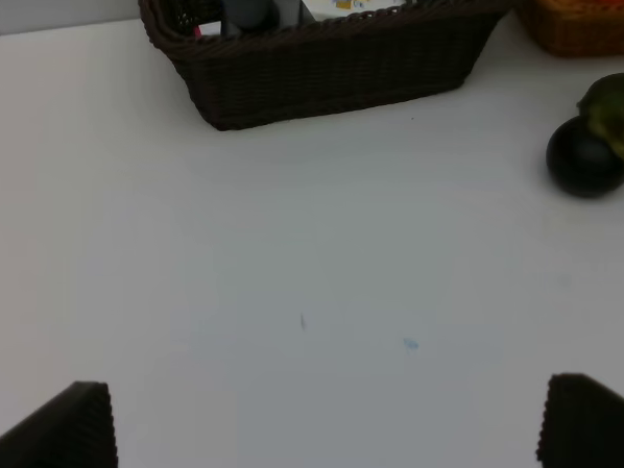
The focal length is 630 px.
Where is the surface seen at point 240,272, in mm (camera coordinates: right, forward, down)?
(-51, 446, 27)

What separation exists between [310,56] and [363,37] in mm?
42

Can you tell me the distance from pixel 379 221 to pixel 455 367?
126mm

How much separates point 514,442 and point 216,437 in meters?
0.176

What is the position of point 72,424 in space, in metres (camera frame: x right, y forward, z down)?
(-0.039, 0.104, 0.031)

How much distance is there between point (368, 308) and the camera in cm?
43.0

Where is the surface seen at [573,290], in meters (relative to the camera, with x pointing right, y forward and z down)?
(0.180, 0.440, 0.039)

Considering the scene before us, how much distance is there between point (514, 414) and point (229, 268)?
8.29 inches

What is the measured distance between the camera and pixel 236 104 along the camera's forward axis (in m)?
0.505

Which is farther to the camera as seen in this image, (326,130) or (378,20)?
(326,130)

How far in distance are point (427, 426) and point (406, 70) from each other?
28.4cm

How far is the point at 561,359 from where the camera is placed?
0.408 metres

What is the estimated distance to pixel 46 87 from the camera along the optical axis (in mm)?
563

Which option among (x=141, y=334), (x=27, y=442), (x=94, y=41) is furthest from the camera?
(x=94, y=41)

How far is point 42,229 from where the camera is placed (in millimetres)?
467

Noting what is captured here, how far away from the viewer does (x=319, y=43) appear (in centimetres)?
46.5

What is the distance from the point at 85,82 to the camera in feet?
1.862

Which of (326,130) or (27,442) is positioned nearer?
(27,442)

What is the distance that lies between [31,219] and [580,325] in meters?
0.396

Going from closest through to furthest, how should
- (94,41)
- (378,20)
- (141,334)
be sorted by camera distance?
1. (141,334)
2. (378,20)
3. (94,41)

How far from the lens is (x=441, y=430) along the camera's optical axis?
378 millimetres

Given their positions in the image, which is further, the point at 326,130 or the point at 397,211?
the point at 326,130

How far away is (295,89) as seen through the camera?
0.506 metres
